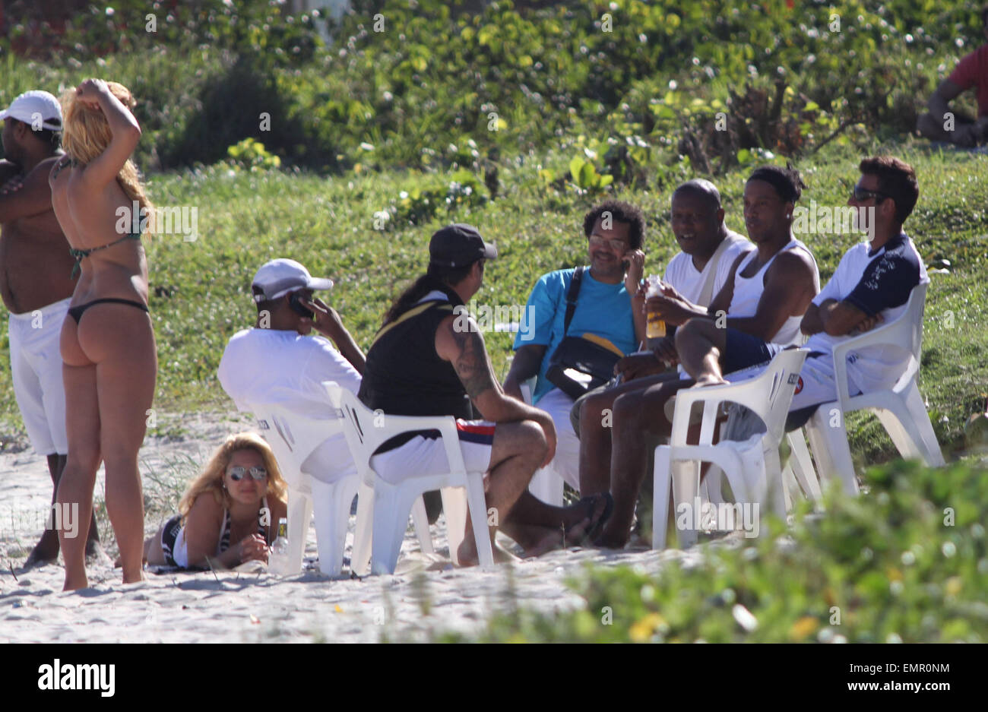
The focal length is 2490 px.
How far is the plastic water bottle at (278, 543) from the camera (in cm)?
1037.5
